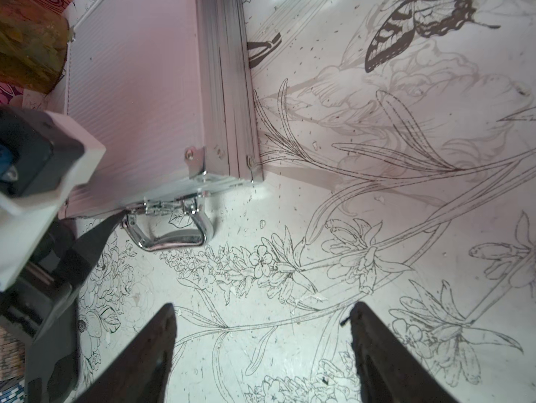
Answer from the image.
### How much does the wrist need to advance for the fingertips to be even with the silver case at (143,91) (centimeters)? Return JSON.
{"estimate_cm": 14.8}

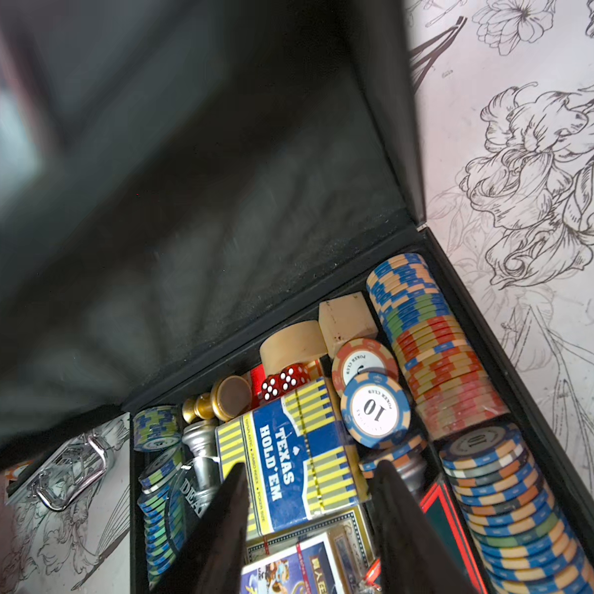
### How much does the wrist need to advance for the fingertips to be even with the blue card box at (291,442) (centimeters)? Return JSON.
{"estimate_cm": 7.9}

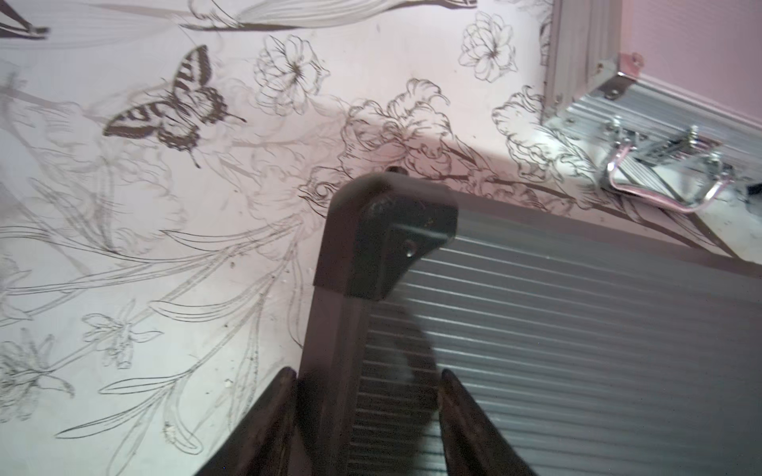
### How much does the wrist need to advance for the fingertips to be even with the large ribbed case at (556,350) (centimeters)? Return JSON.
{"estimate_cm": 2.0}

